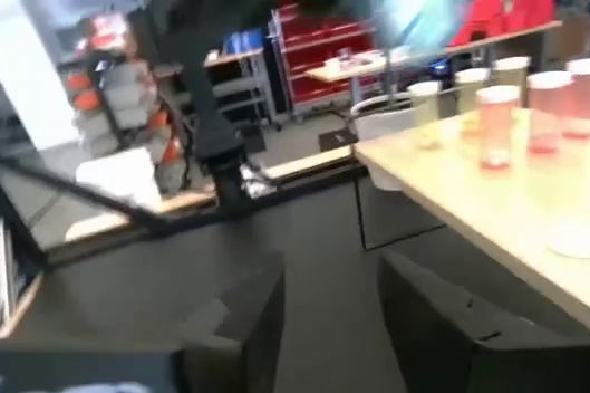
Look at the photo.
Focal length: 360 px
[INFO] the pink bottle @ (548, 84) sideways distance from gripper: 18.7 cm right.
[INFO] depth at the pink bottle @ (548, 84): 28.1 cm.
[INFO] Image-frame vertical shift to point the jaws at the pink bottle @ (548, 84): Up.
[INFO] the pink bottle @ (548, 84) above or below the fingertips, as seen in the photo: Above.
